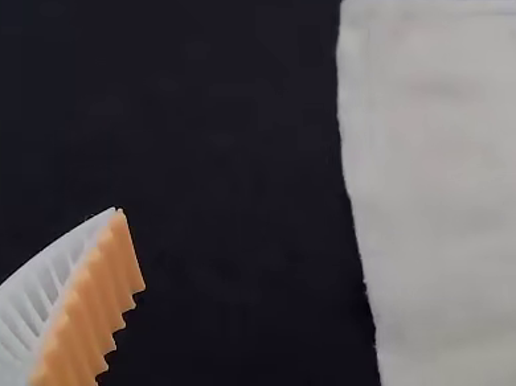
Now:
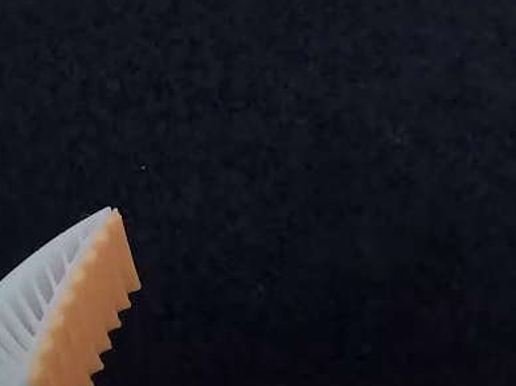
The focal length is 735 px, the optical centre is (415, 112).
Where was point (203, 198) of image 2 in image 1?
[157, 382]
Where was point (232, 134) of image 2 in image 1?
[176, 333]
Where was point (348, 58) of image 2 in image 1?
[265, 271]
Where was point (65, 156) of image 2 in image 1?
hidden
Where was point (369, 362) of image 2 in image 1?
out of view
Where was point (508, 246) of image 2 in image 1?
out of view
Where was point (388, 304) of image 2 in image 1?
out of view
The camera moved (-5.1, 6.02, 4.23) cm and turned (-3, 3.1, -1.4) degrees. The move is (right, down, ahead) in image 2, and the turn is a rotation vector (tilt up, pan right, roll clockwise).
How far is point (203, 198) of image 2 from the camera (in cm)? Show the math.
Same point in image 1: (157, 382)
Lens distortion: too large to triangulate
Depth by eye ≈ 19.0 cm
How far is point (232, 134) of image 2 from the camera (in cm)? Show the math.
Same point in image 1: (176, 333)
Lens distortion: too large to triangulate
Depth by eye ≈ 20.1 cm
